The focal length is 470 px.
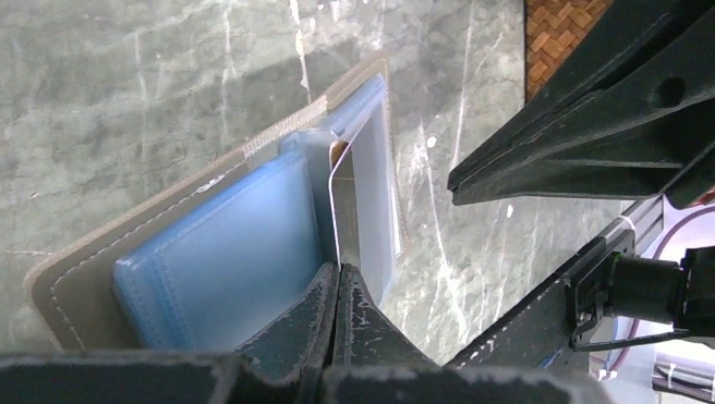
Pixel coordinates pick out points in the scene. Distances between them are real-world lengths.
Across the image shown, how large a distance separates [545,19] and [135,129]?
11.18 inches

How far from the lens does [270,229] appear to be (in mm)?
130

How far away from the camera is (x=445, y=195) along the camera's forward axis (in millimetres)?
274

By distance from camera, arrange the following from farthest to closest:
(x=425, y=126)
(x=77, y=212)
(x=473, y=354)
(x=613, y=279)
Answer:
(x=613, y=279) > (x=473, y=354) > (x=425, y=126) > (x=77, y=212)

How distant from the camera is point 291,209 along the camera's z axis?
13.6 cm

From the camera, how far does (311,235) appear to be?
14.4 cm

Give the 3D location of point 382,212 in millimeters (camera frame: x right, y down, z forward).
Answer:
(10, 5, 193)

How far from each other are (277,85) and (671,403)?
3.116ft

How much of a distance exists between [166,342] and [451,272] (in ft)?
0.66

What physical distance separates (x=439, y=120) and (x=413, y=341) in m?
0.12

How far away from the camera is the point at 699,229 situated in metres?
0.67

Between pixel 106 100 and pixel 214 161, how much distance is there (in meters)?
0.04

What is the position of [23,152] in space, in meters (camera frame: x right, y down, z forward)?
(-0.090, -0.013, 0.127)

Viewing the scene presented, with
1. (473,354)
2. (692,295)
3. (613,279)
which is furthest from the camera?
(613,279)

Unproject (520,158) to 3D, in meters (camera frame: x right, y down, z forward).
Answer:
(0.056, -0.015, 0.161)

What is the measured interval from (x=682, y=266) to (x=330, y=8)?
0.43 meters

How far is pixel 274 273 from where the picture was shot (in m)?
0.13

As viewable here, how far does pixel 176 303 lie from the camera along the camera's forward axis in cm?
10.9

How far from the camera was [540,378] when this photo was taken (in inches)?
1.29

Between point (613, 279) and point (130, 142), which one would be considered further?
point (613, 279)

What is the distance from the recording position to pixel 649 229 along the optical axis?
64.2 cm

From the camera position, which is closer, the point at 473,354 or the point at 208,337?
the point at 208,337

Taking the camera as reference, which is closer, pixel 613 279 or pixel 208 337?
pixel 208 337
